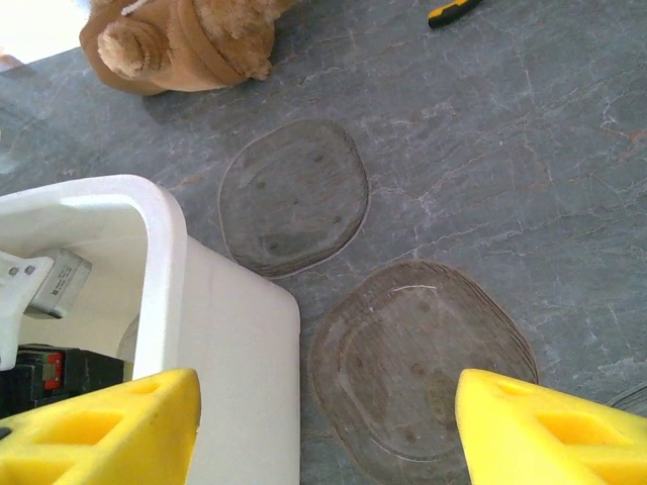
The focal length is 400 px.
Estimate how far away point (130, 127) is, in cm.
48.7
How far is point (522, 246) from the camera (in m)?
0.281
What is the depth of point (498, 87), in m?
0.322
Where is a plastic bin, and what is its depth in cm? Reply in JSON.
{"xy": [214, 318], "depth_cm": 21.3}
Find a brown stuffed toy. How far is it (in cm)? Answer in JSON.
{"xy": [145, 45], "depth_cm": 35.5}
